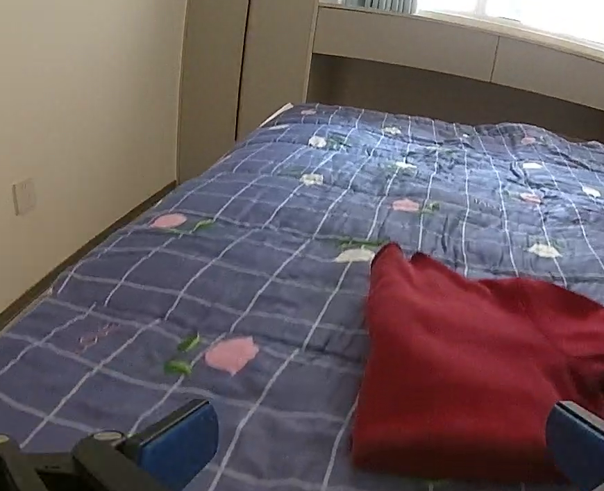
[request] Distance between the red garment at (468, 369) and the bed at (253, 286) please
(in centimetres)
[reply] 24.9
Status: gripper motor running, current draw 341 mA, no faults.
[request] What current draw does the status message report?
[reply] The reported current draw is 341 mA.
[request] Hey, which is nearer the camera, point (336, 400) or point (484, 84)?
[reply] point (336, 400)
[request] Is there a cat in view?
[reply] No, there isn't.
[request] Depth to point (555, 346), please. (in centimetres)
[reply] 39.4
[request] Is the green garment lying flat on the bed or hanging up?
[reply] The garment is red, not green, and it is lying on the bed.
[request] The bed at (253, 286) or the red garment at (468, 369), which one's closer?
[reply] red garment
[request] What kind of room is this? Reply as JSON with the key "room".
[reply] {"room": "bedroom"}
